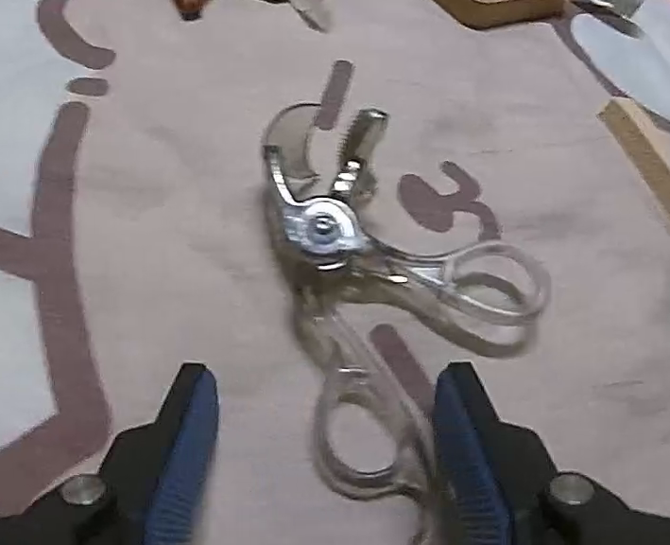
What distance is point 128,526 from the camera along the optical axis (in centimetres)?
7.5

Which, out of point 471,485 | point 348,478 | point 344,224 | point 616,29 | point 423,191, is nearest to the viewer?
point 471,485

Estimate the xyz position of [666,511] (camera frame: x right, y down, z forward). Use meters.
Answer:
(0.084, 0.062, 0.121)

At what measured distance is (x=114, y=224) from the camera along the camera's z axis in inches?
5.68

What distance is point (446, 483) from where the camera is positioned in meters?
0.121

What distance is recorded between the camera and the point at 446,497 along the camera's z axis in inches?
4.71

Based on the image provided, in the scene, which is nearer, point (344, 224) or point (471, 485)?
point (471, 485)

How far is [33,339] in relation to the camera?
0.401 ft

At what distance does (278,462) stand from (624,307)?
10.6cm

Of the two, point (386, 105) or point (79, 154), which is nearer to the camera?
point (79, 154)

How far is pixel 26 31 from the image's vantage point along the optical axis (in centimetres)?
18.3

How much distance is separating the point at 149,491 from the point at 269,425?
1.71 inches

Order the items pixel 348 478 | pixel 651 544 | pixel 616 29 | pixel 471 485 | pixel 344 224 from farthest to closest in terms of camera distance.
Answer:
pixel 616 29 > pixel 344 224 > pixel 348 478 > pixel 471 485 > pixel 651 544

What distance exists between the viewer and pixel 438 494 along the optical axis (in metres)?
0.120

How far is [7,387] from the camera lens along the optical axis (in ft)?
0.375

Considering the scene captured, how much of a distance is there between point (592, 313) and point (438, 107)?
87mm

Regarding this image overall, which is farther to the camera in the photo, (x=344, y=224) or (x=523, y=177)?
(x=523, y=177)

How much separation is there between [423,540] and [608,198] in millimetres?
127

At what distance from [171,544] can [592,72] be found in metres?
0.239

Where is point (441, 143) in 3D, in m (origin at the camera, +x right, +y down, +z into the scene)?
(0.034, -0.041, 0.181)

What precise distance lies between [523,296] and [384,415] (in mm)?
53

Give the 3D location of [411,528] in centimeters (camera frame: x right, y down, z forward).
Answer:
(1.6, 5.5, 11.5)

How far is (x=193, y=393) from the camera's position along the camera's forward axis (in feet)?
0.351
